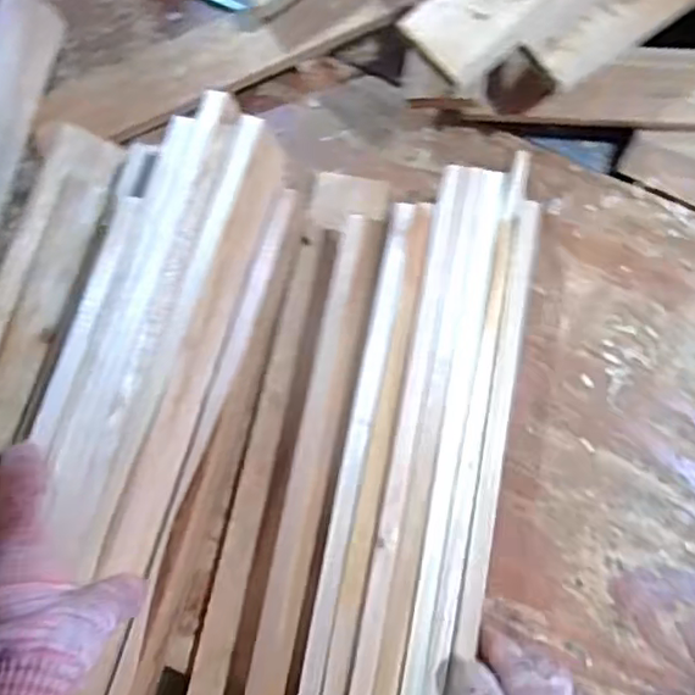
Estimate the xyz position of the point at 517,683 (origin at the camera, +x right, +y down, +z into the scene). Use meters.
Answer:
(0.115, 0.226, 0.471)

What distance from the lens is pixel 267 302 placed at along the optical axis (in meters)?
0.581

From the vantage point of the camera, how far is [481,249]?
0.527 metres

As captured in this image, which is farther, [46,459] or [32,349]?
[32,349]

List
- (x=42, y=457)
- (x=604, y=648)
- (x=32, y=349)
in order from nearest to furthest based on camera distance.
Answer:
(x=42, y=457), (x=604, y=648), (x=32, y=349)

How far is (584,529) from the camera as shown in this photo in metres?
0.540

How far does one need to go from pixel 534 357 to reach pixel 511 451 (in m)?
0.078

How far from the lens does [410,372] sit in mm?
519

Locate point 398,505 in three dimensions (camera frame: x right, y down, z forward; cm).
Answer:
(3.7, 11.2, 50.3)

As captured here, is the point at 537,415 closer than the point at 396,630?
No

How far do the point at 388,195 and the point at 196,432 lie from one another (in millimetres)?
249

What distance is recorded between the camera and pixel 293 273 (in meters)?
0.590

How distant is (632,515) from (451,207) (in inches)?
10.83

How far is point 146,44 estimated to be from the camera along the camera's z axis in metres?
0.642

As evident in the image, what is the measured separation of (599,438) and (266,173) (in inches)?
12.79

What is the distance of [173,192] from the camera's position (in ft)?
1.598

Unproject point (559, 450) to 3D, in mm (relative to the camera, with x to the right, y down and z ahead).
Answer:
(169, 82, 555)

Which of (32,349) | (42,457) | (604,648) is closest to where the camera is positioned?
(42,457)

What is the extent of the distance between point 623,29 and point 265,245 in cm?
30.8

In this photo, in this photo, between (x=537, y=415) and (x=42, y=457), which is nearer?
(x=42, y=457)

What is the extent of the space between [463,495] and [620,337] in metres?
0.189

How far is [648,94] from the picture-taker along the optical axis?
1.843 feet

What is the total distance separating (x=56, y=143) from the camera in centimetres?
59.2
